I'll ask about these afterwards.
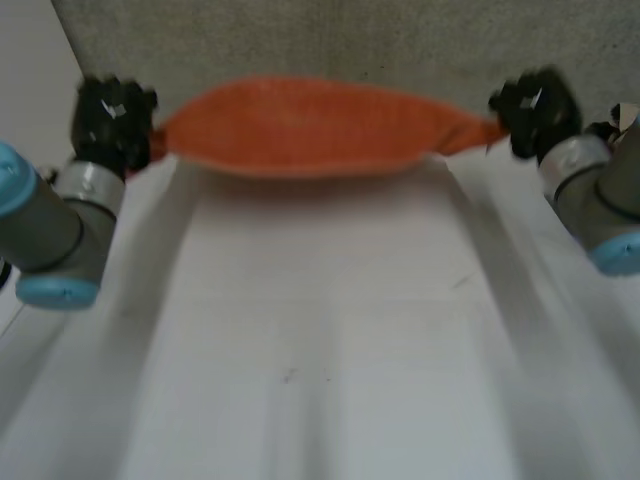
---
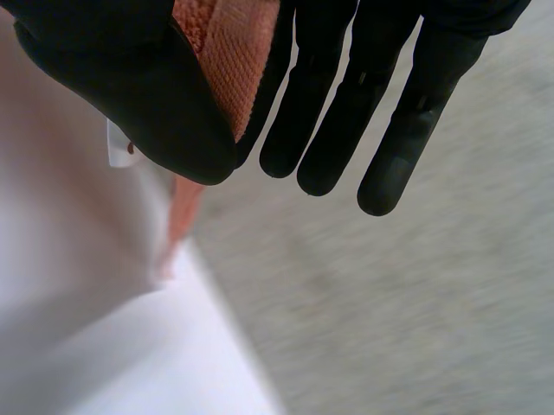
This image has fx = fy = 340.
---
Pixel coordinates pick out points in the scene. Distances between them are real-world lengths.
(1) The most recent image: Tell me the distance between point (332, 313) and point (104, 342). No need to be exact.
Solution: Approximately 0.33 m.
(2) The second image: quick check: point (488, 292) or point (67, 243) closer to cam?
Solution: Point (67, 243).
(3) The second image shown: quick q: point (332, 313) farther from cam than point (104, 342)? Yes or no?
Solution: Yes.
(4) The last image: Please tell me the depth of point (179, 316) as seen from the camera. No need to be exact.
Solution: Approximately 0.44 m.
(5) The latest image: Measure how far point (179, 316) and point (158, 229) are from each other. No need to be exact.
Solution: Approximately 0.14 m.
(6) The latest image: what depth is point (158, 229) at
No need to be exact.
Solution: Approximately 0.52 m.
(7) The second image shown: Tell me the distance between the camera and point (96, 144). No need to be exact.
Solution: Approximately 0.48 m.
